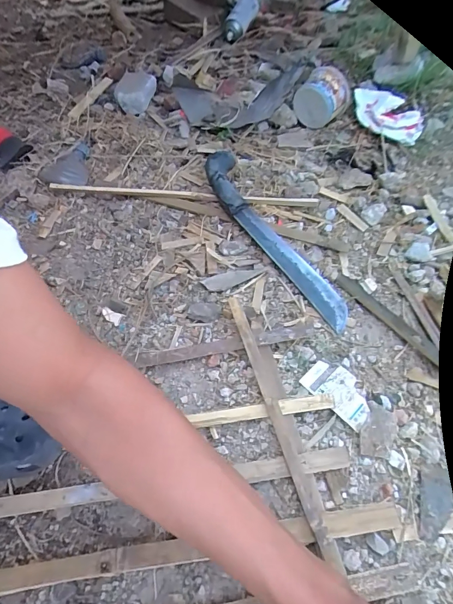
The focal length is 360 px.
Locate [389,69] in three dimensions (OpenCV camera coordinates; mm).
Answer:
(364, -518, 808)

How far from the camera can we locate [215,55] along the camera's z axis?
0.955 meters

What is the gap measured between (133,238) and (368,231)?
401 millimetres

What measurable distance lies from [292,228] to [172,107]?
477mm

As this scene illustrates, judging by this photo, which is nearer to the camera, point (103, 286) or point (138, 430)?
point (138, 430)

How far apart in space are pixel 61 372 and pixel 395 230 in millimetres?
566

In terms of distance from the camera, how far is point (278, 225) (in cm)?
60.9

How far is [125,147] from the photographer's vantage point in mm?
764

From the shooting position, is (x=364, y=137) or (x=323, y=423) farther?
(x=364, y=137)

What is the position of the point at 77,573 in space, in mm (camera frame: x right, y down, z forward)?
(-142, 258, 345)

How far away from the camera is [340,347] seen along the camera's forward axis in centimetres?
49.0

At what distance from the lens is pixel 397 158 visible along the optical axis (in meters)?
0.726

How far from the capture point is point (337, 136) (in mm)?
781

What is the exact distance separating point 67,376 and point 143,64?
971 mm

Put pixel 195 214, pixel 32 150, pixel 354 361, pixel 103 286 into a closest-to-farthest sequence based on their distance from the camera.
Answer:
pixel 354 361 → pixel 103 286 → pixel 195 214 → pixel 32 150

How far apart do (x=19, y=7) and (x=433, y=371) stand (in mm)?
1521

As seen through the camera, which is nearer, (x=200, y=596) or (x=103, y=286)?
(x=200, y=596)

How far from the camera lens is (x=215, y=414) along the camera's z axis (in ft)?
1.416

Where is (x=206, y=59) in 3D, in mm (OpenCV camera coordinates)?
(-54, -641, 961)

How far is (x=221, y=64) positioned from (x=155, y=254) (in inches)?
25.86

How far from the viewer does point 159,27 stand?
3.502ft

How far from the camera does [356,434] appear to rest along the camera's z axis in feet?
1.380

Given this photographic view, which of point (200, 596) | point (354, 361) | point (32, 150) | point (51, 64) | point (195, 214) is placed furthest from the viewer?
point (51, 64)
